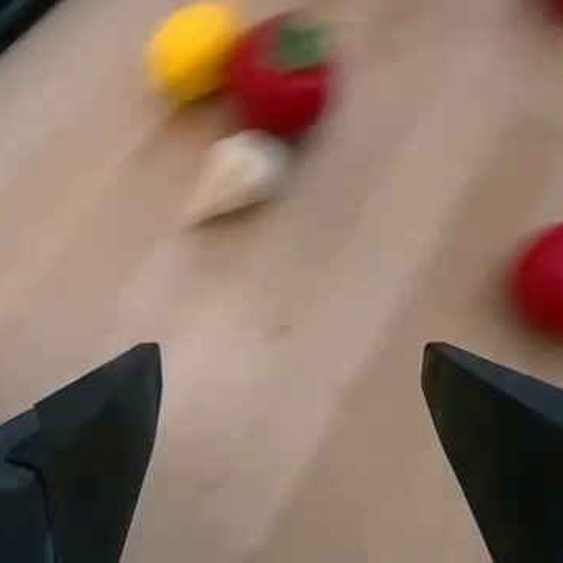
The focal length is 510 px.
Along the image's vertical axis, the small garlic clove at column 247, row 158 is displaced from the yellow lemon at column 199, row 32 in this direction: down.
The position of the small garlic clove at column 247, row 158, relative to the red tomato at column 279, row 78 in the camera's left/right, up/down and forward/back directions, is 1.7 centimeters left, 4.3 centimeters down and 0.6 centimeters forward.
